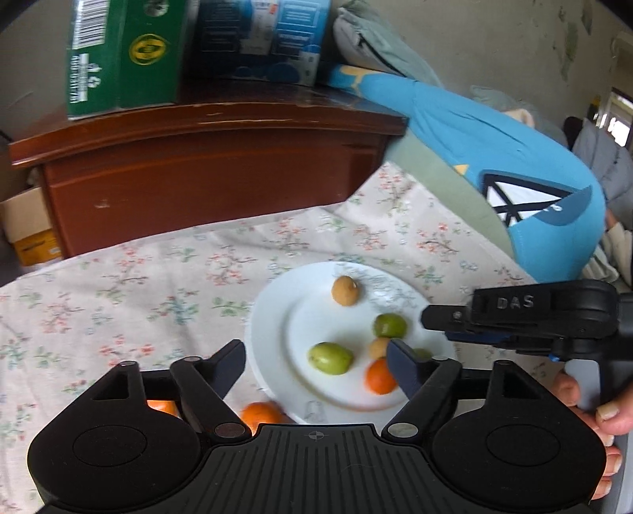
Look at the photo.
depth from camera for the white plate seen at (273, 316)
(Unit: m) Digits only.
0.270
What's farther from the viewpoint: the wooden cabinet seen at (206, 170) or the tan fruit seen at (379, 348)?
wooden cabinet
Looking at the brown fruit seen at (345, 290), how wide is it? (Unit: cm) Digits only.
3.2
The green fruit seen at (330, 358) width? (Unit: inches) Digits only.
1.4
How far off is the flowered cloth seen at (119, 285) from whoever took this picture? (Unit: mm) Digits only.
265
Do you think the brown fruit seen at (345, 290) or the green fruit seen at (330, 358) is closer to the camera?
green fruit
